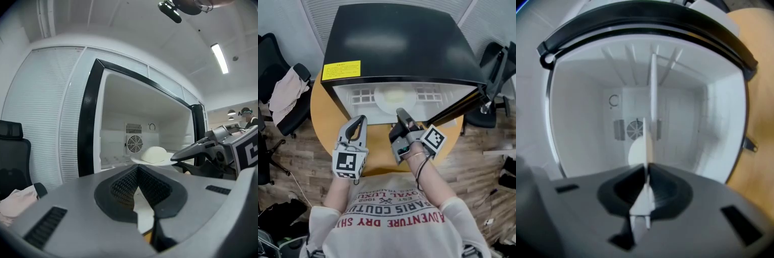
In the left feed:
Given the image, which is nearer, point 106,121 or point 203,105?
point 106,121

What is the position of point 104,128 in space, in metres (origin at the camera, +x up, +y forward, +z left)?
(0.003, 0.302, 0.098)

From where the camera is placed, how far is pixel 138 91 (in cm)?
17.0

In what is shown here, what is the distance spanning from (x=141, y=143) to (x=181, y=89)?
6.261ft

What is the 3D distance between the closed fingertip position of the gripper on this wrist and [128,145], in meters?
0.230

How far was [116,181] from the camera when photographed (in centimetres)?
6.7

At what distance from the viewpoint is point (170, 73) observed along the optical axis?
1.347 metres

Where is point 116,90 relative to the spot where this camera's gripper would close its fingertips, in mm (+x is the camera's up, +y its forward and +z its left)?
(138, 54, 50)

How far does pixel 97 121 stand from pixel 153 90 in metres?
0.146

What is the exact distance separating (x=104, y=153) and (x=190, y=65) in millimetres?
3471

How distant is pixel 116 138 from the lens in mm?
321

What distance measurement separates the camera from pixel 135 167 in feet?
0.316

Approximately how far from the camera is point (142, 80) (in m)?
0.147

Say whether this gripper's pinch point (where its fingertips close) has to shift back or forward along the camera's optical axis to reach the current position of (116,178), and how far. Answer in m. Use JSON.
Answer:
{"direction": "back", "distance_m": 0.039}

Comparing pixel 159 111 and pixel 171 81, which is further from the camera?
pixel 171 81

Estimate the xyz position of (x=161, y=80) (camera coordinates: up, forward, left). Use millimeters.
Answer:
(915, 1187, -596)

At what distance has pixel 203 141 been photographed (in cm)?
13.3

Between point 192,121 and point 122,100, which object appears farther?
point 192,121

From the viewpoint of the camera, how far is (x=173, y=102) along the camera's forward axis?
213 millimetres

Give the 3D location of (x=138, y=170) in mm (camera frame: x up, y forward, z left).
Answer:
(-58, 98, -12)

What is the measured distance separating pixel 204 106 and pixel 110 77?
3801mm

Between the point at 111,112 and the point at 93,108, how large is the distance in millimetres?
201

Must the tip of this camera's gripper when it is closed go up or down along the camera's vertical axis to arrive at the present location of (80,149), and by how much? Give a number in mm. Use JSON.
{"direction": "up", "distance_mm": 25}

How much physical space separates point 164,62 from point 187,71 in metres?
1.364

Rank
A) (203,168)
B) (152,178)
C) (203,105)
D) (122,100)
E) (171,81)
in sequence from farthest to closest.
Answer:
1. (203,105)
2. (171,81)
3. (122,100)
4. (203,168)
5. (152,178)

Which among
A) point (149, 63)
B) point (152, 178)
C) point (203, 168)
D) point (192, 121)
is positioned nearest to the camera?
point (152, 178)

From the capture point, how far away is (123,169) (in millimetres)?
92
